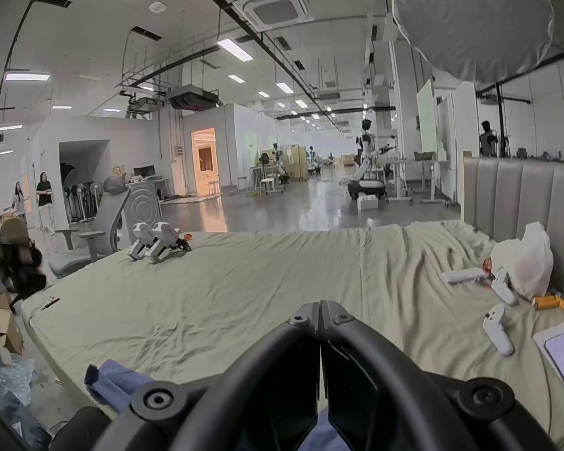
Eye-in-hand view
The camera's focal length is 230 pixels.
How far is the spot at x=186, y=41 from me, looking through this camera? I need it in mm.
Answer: Maybe 5075 mm.
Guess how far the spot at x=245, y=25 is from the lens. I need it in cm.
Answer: Approximately 325.5 cm.
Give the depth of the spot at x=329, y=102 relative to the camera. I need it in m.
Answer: It's about 6.949 m away.
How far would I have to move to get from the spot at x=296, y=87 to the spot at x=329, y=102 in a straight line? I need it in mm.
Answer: I'd say 1276 mm.
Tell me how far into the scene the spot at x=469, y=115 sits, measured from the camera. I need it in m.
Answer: 1.895 m or so.
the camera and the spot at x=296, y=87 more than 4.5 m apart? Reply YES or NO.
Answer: YES.
